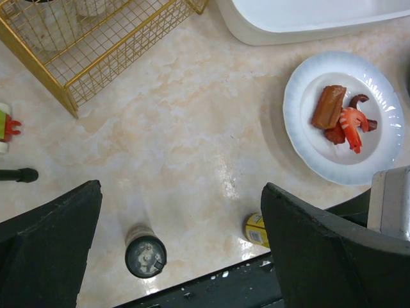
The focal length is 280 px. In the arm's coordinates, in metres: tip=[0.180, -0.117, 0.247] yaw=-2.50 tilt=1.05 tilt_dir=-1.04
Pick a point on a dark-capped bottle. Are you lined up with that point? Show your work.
Dark-capped bottle: at (145, 257)
Going straight down, the gripper lands at: (145, 197)
Error right in the image ≈ -0.006 m
Error up in the image ≈ -0.059 m
Image right, in the arm's axes = (cos(yaw), sin(yaw)) = (cos(-2.50), sin(-2.50)) = (-0.801, -0.598)
Image up, in the arm's axes = (-sin(yaw), cos(yaw)) = (0.598, -0.801)
Move = error right × image right + error up × image up = -0.006 × (-0.801, -0.598) + (-0.059) × (0.598, -0.801) = (-0.030, 0.051) m
New position = tip + move = (0.180, -0.117) + (-0.030, 0.051) = (0.150, -0.066) m
Length of the move = √((-0.030)² + 0.051²) = 0.059 m
Lined up (within 0.02 m)? 0.059 ≥ 0.02, so no
